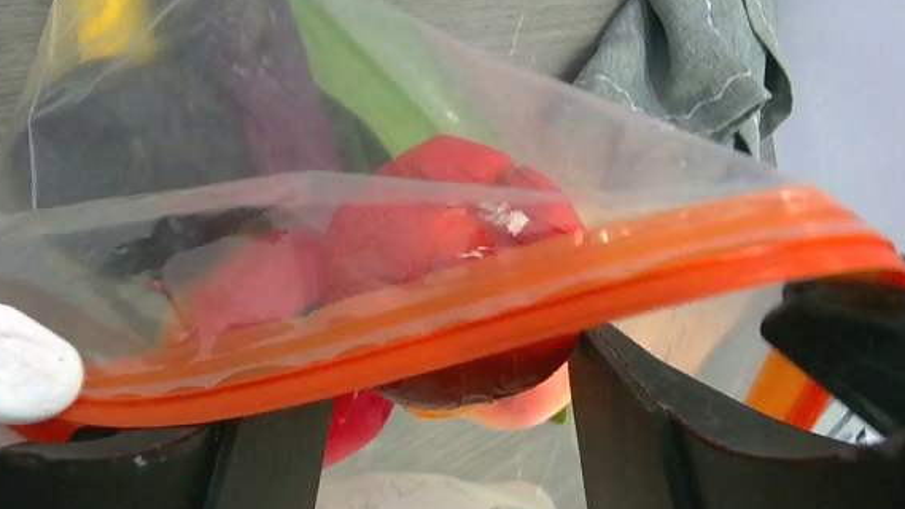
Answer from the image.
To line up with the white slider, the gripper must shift left.
